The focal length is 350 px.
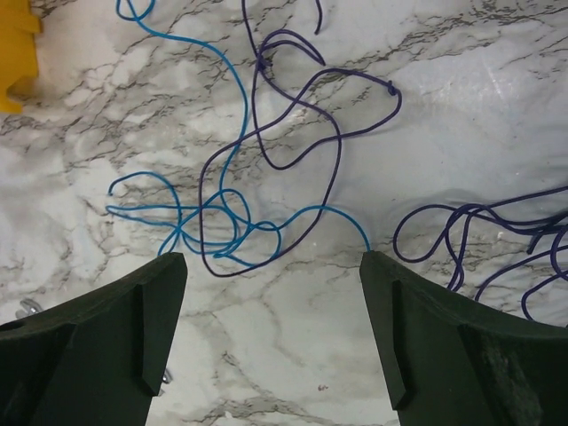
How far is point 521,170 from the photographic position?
176 mm

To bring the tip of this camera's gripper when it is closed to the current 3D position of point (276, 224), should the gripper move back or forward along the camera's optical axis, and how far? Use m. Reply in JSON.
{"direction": "forward", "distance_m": 0.070}

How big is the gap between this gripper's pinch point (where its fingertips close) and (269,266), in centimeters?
7.9

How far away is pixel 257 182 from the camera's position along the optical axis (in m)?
0.22

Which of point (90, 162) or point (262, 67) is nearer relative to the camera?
point (262, 67)

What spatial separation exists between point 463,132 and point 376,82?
0.05 metres

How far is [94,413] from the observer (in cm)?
8.1

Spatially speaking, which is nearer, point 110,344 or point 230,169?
point 110,344

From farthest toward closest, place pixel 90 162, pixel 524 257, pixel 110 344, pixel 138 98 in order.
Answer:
1. pixel 90 162
2. pixel 138 98
3. pixel 524 257
4. pixel 110 344

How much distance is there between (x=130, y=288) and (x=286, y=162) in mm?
128

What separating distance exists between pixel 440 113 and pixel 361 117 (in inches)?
1.59

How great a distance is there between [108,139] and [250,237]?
0.12m

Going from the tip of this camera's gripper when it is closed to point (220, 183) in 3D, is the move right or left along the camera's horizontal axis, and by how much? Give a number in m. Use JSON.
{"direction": "left", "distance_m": 0.036}

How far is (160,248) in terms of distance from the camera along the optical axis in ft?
0.81

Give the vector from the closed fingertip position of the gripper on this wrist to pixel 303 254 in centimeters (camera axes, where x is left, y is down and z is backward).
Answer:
(-1.7, 0.5, -6.9)

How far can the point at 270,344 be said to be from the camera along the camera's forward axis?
0.24 meters

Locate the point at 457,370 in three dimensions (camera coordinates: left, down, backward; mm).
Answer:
(-34, 31, -69)

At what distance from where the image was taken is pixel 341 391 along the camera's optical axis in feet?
0.77

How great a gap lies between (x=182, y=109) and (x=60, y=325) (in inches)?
6.73

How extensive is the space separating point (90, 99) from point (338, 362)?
242 millimetres

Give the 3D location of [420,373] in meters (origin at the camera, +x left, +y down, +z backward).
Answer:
(-0.035, 0.041, -0.089)

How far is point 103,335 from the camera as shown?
8.4cm

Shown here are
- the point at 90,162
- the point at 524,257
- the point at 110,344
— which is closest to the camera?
the point at 110,344

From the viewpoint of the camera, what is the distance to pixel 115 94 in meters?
0.23

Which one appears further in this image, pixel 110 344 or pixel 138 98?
pixel 138 98

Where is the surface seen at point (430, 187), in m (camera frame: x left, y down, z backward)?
(-0.079, -0.015, -0.189)

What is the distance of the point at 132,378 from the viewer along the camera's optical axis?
9.9 centimetres
